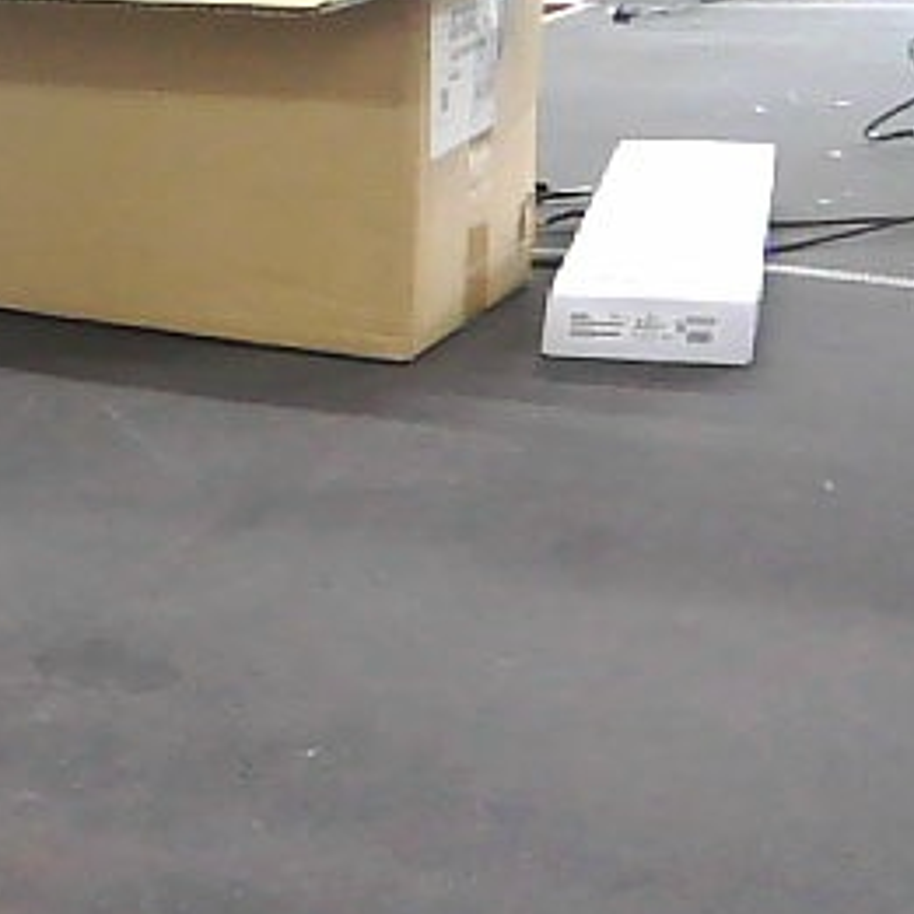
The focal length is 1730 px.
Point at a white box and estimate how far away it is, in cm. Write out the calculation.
Pixel: (660, 278)
Endpoints: (573, 244), (762, 256)
Apparent span = sqrt((762 - 573)^2 + (256 - 244)^2) = 189 px
Actual span ≈ 13.6 cm
Depth = focal length * actual span / apparent span = 1730 * 13.6 / 189 = 124.5 cm
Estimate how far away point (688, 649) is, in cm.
79.2
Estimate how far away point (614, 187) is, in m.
1.45
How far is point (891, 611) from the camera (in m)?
0.83
